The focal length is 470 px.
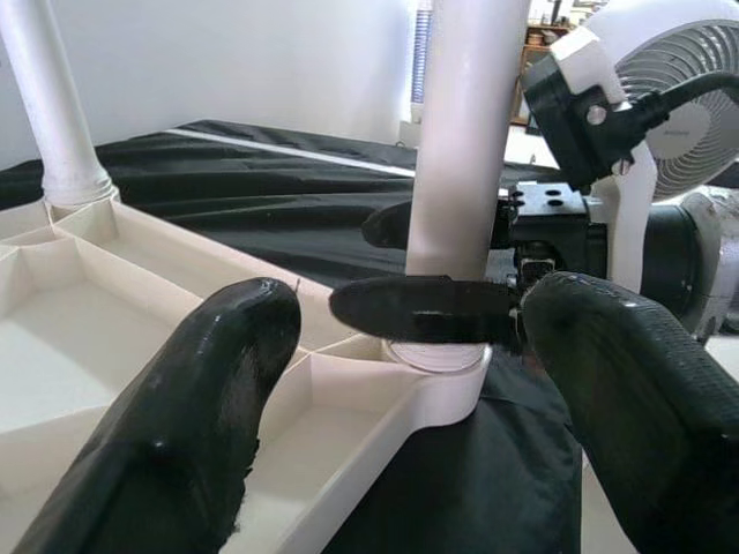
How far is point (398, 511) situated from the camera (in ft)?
0.715

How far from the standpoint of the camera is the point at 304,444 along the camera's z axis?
0.232 metres

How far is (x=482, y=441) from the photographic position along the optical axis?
25.5cm

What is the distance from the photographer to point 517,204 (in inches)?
7.19

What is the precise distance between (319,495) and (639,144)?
170mm

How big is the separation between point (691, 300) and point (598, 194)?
49 mm

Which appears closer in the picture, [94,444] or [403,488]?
[94,444]

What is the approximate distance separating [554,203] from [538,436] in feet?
0.477

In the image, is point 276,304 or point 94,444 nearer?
point 94,444

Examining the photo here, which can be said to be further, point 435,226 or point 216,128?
point 216,128

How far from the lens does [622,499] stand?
69 mm

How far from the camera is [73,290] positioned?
356mm

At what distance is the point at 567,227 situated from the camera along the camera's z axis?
165 mm

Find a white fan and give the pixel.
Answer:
(674,69)

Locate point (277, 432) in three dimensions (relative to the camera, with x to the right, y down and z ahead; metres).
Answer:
(-0.048, 0.078, 0.236)

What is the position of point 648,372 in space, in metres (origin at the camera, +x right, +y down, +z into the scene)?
(0.038, 0.013, 0.064)

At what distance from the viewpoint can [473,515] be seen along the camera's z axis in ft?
0.717

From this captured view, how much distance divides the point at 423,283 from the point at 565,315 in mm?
84
